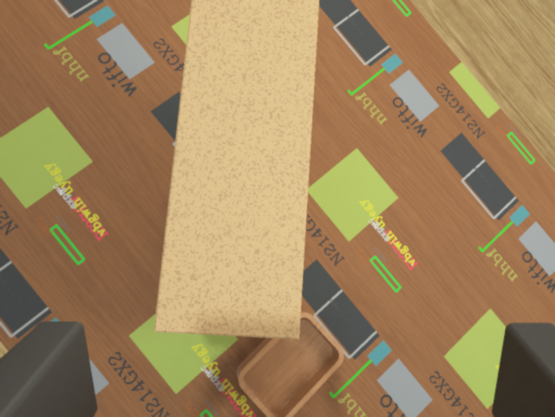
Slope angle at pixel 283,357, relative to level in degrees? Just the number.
0
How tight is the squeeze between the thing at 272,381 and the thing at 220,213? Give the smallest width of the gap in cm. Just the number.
3.6
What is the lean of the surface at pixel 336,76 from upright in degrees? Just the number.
90
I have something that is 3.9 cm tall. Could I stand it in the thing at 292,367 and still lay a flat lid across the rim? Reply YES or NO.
NO.
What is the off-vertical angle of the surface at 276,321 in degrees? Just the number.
90
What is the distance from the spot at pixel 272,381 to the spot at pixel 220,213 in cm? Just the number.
29.3
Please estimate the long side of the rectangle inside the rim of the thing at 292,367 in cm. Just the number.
8.8
